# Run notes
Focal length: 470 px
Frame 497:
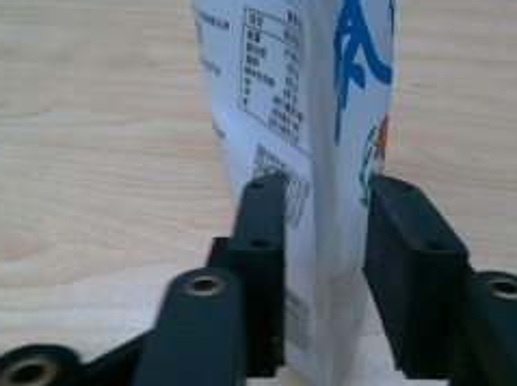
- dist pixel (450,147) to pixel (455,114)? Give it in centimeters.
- 3.0 centimeters.
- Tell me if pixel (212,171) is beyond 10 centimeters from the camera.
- Yes.
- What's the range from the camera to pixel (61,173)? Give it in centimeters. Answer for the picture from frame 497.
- 25.5 centimeters.
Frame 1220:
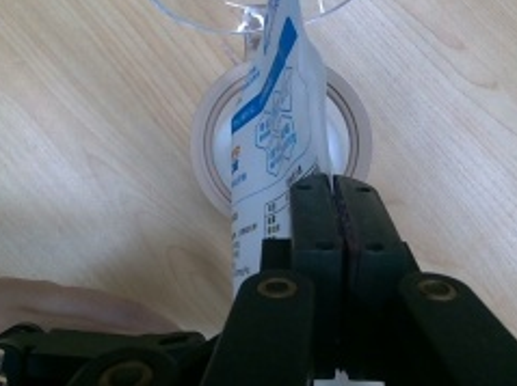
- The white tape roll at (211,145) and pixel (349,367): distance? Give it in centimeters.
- 13.7 centimeters.
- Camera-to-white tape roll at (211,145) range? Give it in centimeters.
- 20.6 centimeters.
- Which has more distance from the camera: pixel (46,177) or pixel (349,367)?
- Pixel (46,177).
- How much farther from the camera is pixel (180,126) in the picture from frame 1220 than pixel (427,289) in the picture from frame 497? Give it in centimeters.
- 22.6 centimeters.
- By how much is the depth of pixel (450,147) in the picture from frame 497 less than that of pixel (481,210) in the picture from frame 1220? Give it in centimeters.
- 5.2 centimeters.
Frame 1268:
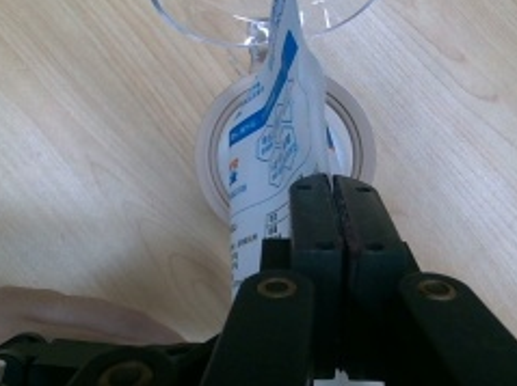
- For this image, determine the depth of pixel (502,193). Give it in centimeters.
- 29.4 centimeters.
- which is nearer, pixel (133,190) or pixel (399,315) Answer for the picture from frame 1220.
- Pixel (399,315).
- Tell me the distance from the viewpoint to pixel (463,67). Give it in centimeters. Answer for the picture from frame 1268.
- 29.6 centimeters.
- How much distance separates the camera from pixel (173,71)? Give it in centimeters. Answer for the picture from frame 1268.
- 30.0 centimeters.
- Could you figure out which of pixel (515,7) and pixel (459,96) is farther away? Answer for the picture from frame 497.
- Pixel (515,7).
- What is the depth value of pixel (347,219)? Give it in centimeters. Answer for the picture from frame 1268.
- 9.4 centimeters.
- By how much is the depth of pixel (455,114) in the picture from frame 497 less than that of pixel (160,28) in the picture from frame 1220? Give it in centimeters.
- 4.0 centimeters.
